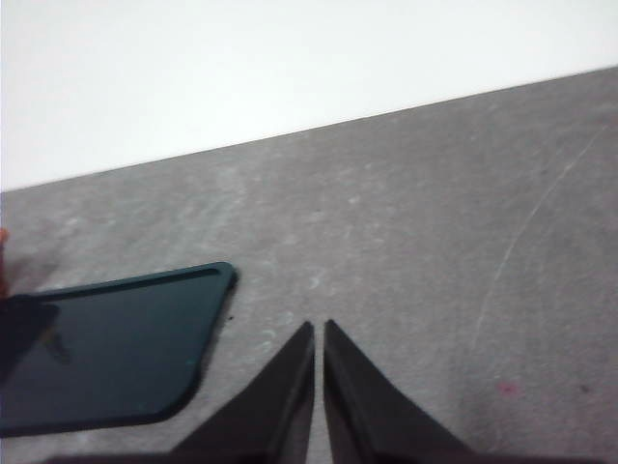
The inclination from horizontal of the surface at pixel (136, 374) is 1 deg.
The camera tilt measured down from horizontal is 30 deg.
